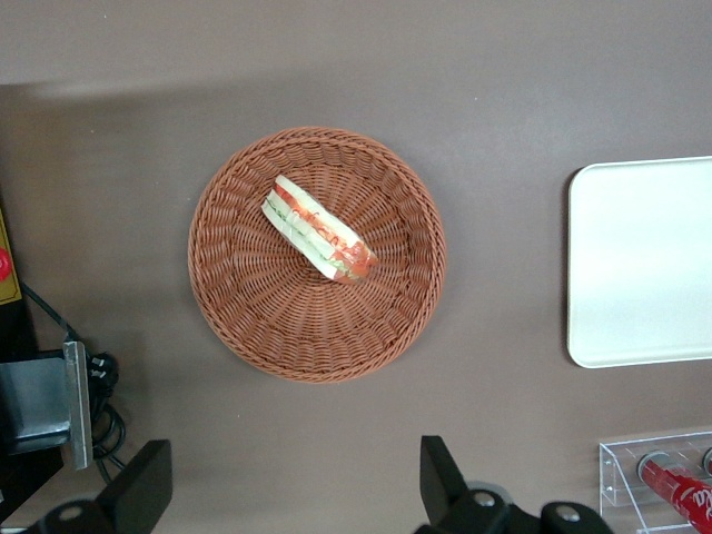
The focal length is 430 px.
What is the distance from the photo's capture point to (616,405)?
59.0 centimetres

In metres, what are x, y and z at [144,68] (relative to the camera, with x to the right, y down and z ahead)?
(-0.253, -0.240, 0.504)

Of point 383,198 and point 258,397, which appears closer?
point 383,198

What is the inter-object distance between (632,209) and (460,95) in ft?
0.867

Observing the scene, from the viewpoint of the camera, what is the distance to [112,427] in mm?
563

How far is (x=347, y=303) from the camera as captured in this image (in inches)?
21.37

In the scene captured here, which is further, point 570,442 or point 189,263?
point 570,442

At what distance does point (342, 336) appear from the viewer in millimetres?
549

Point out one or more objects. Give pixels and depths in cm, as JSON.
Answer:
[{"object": "basket", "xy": [246, 313], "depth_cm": 53.3}, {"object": "sandwich", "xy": [320, 233], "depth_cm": 43.3}]

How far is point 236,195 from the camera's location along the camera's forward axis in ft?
1.642

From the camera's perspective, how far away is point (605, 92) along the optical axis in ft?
1.723

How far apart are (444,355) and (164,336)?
14.41 inches

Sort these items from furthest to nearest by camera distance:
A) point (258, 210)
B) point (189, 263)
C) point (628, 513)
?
point (628, 513) > point (258, 210) > point (189, 263)

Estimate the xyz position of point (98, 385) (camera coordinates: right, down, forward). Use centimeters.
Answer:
(-32.4, 14.0, 53.3)

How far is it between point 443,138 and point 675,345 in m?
0.419

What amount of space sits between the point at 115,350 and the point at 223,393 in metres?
0.149

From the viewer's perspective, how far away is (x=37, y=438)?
51.3cm

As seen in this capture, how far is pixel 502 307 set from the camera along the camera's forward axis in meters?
0.563
